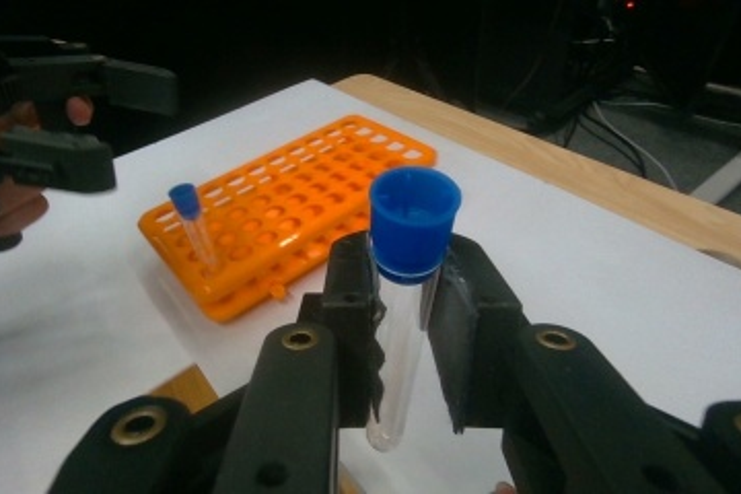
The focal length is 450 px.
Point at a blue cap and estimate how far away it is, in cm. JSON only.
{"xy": [414, 192], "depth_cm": 7.0}
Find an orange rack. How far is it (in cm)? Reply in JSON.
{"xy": [287, 202], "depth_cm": 36.8}
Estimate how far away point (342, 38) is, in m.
1.429
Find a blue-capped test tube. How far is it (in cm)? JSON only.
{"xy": [184, 192], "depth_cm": 27.3}
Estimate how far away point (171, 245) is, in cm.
33.9
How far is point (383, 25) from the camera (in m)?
1.596
